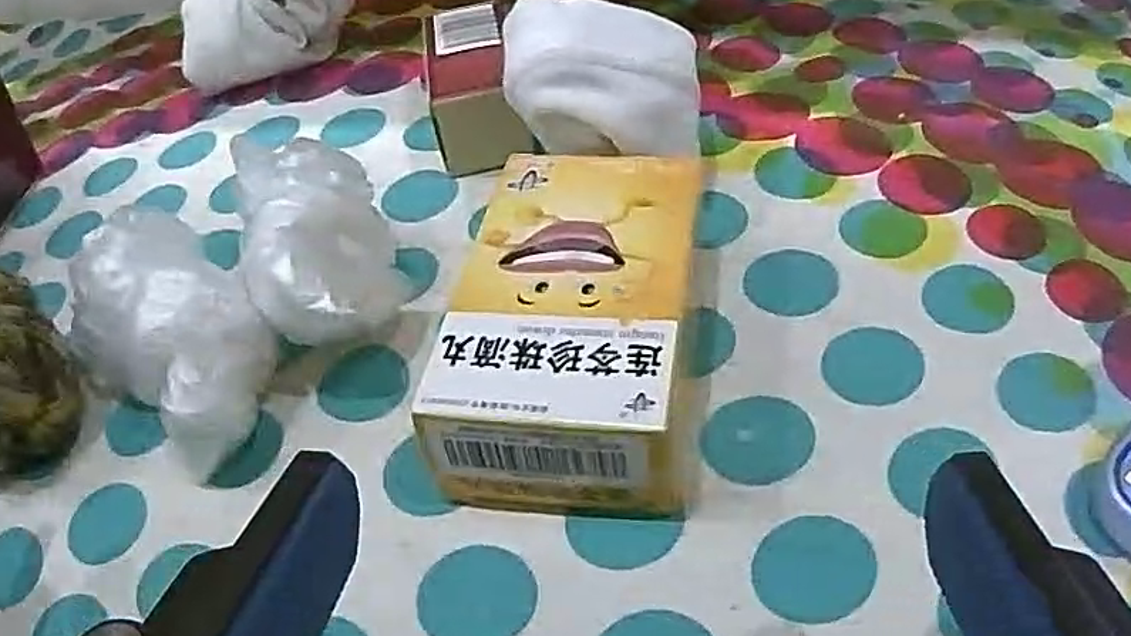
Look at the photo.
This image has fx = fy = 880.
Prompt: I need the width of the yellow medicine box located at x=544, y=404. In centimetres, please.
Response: 4.9

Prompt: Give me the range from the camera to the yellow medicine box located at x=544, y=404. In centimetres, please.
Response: 16.1

